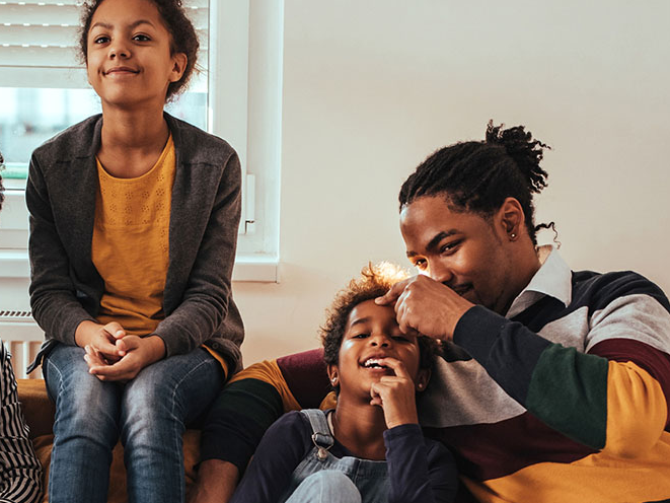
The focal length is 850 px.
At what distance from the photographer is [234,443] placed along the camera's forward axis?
1.64 m

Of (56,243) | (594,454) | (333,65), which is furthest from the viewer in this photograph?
(333,65)

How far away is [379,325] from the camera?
1663mm

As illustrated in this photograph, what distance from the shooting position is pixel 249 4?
2.45 m

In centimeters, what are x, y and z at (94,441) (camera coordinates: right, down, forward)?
(-42, 33, 145)

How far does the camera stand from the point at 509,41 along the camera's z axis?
237cm

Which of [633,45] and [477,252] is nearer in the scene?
[477,252]

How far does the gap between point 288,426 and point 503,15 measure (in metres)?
1.33

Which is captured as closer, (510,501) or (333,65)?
(510,501)

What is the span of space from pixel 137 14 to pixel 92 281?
0.57m

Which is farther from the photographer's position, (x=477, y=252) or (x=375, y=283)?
(x=375, y=283)

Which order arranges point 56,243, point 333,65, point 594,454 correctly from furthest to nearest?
point 333,65, point 56,243, point 594,454

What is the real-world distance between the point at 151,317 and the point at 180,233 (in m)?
0.20

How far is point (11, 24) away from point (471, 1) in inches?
51.8

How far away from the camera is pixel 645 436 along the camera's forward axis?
4.00 feet

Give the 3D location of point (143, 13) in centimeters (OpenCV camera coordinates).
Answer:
(-39, -49, 172)

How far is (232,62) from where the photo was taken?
2.44m

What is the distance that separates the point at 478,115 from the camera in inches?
93.7

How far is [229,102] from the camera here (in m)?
2.46

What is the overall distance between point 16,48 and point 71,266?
38.1 inches

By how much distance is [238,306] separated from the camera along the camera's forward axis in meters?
2.36

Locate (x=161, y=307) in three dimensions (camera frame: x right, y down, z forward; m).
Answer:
(-0.37, 0.12, 1.80)

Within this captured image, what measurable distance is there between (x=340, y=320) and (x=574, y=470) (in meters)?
0.55
